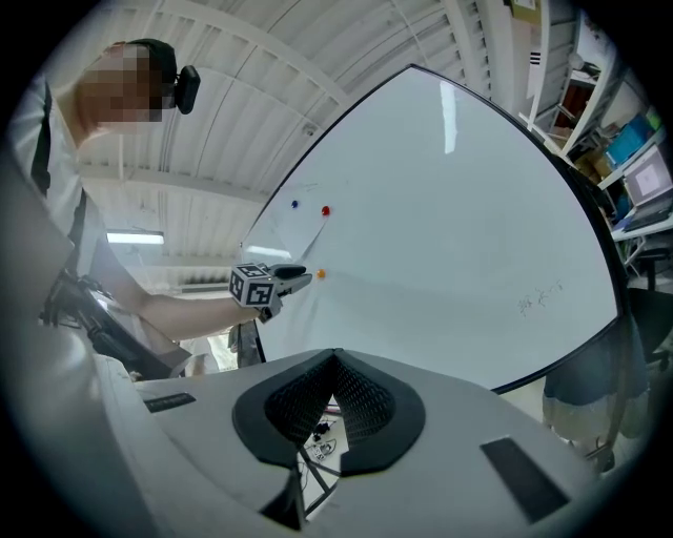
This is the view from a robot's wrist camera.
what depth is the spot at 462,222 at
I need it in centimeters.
It's roughly 26.3 cm from the lens.
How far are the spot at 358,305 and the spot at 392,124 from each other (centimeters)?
I'd say 51.6 cm.
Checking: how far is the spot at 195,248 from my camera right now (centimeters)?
I'd say 226.1 cm.
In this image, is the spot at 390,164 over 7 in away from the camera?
yes
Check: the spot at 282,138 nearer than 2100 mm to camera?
yes
